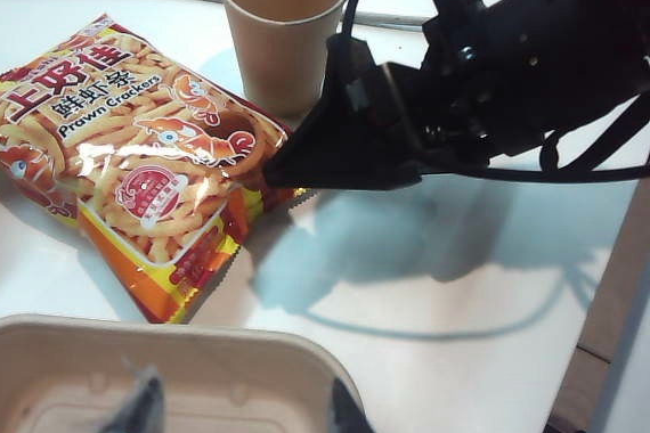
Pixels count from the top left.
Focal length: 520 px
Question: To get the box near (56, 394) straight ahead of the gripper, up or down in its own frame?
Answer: Down.

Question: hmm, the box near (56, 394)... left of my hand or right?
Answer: Left.

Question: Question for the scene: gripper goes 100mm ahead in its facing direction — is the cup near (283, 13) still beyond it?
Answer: Yes.

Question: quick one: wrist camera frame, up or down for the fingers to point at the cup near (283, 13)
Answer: Up.

